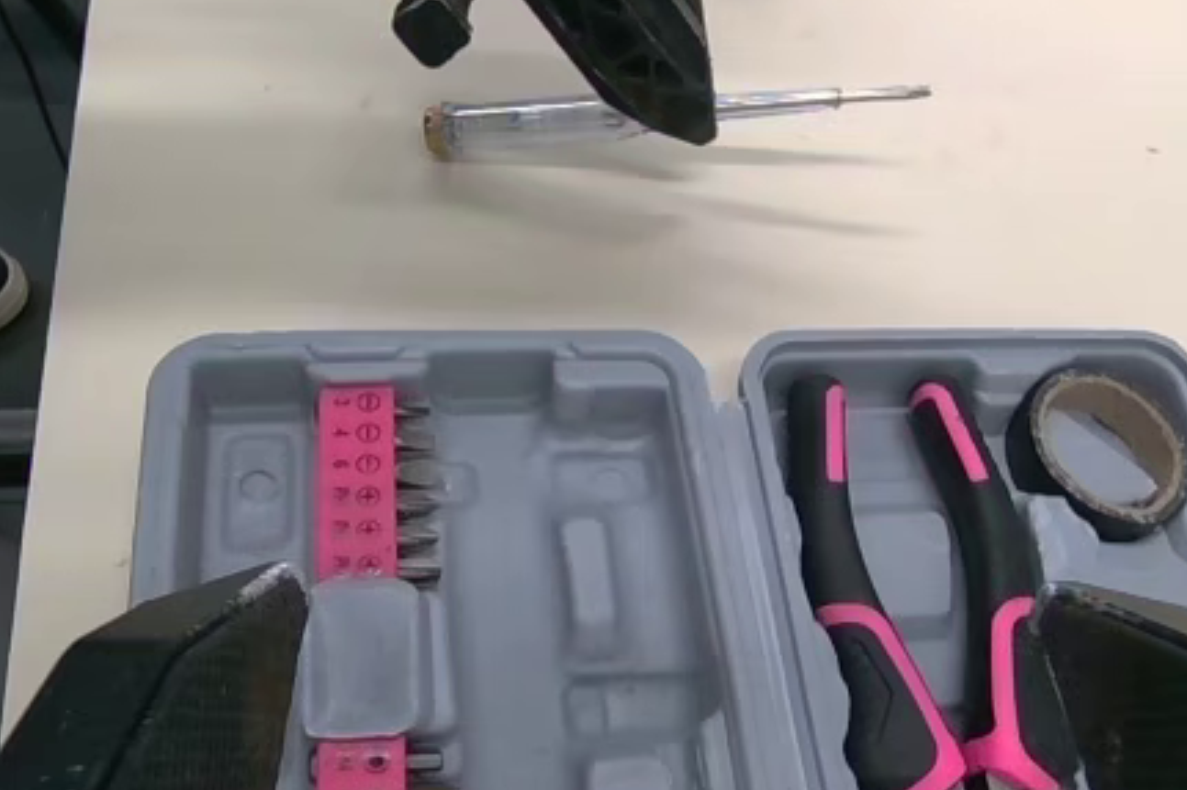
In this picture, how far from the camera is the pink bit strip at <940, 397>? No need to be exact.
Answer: approx. 0.25 metres
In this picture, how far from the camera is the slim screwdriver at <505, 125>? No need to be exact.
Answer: approx. 0.29 metres
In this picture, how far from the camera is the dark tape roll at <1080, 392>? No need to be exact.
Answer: approx. 0.26 metres
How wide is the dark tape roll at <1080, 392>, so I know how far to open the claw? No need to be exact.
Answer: approx. 0.04 metres
